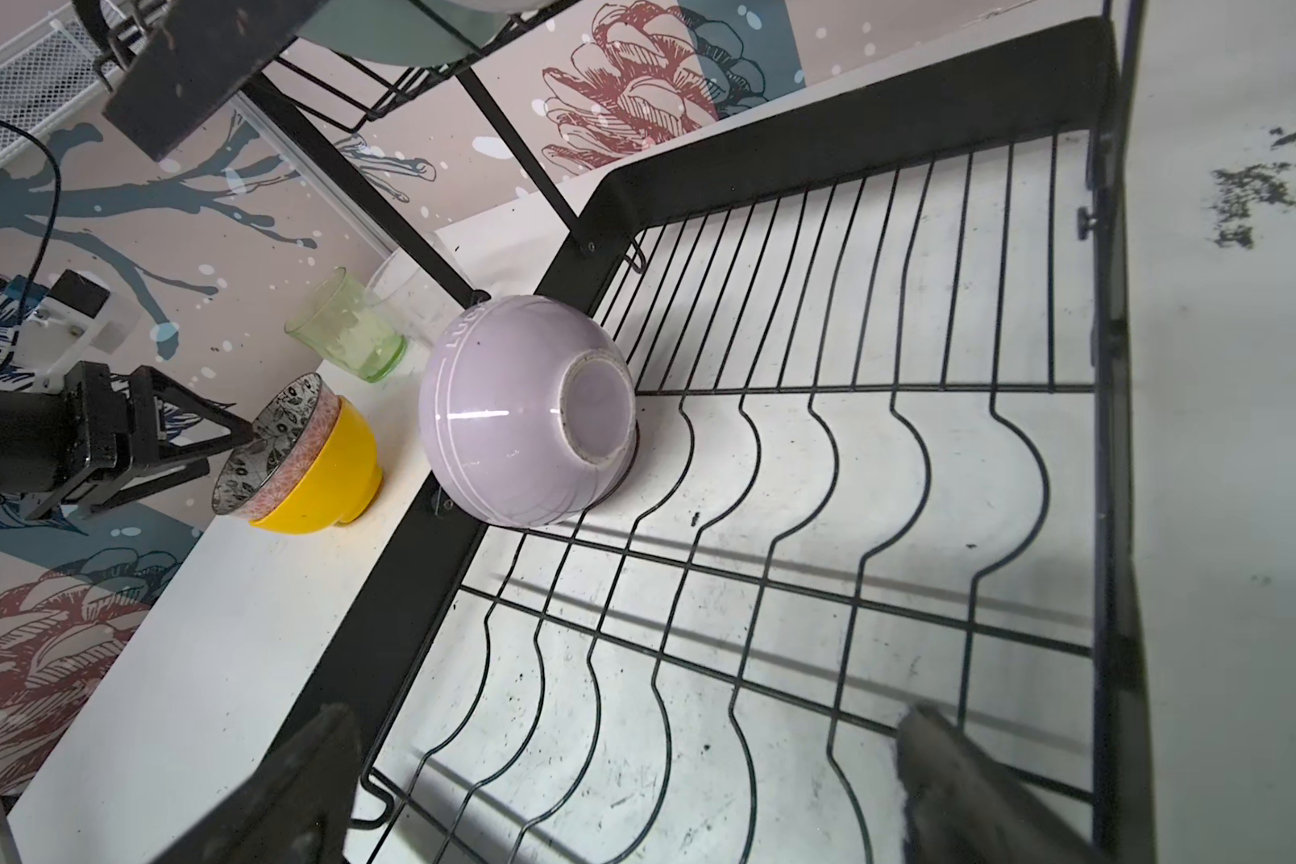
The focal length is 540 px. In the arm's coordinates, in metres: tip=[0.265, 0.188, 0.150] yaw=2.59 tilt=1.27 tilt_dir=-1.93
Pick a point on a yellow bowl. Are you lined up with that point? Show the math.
Yellow bowl: pixel (326, 472)
Where the gripper would land if lowered straight down: (829, 837)
Gap right in the picture ~ -0.288 m
Gap up in the picture ~ 0.213 m
Picture right, in the arm's axes = (cos(yaw), sin(yaw)) = (cos(2.59), sin(2.59)) = (-0.852, 0.524)
Picture up, in the arm's axes = (-sin(yaw), cos(yaw)) = (-0.524, -0.852)
Move = gap right * picture right + gap up * picture up = -0.288 * (-0.852, 0.524) + 0.213 * (-0.524, -0.852) = (0.134, -0.332) m
Goal = tip + move = (0.265, 0.188) + (0.134, -0.332) = (0.399, -0.144) m
Length of the move = sqrt(0.134**2 + (-0.332)**2) = 0.358 m
Lined up (within 0.02 m)? 0.358 >= 0.02, so no
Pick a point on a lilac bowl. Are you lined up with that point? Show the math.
Lilac bowl: pixel (519, 415)
Where the gripper would land if lowered straight down: (829, 837)
Gap right in the picture ~ -0.073 m
Gap up in the picture ~ 0.134 m
Picture right, in the arm's axes = (cos(yaw), sin(yaw)) = (cos(2.59), sin(2.59)) = (-0.852, 0.524)
Picture up, in the arm's axes = (-sin(yaw), cos(yaw)) = (-0.524, -0.852)
Move = gap right * picture right + gap up * picture up = -0.073 * (-0.852, 0.524) + 0.134 * (-0.524, -0.852) = (-0.008, -0.152) m
Goal = tip + move = (0.265, 0.188) + (-0.008, -0.152) = (0.257, 0.036) m
Length of the move = sqrt((-0.008)**2 + (-0.152)**2) = 0.152 m
Lined up (within 0.02 m)? 0.152 >= 0.02, so no
